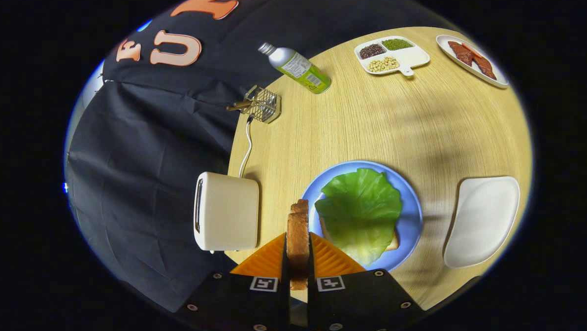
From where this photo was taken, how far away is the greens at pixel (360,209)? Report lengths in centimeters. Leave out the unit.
20.7

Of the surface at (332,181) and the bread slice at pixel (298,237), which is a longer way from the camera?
surface at (332,181)

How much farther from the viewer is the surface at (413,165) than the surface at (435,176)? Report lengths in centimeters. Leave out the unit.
2.9

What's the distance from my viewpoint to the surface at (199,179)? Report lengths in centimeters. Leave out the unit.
39.3

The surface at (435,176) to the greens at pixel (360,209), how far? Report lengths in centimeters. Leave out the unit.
12.3

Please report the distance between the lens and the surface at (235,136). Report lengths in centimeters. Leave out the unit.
72.9

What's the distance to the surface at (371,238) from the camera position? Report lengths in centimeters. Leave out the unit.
17.6

